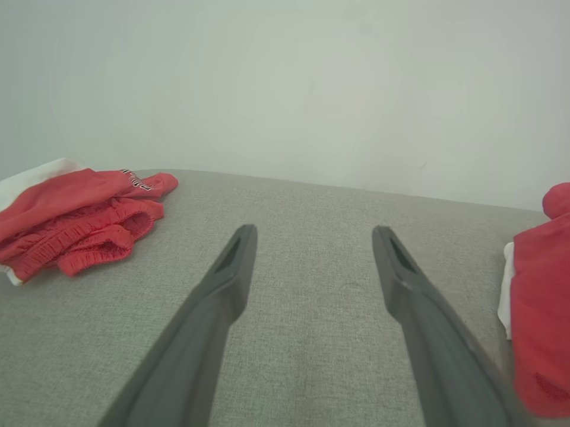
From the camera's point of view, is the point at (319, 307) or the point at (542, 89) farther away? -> The point at (542, 89).
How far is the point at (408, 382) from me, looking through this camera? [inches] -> 7.3 inches.
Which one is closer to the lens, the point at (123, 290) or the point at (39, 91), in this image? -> The point at (123, 290).
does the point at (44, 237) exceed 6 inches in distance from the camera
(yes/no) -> Yes.
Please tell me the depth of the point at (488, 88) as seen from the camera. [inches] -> 21.5 inches.
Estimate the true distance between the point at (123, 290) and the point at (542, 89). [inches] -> 30.8 inches.
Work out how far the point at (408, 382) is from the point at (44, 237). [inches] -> 12.0 inches.
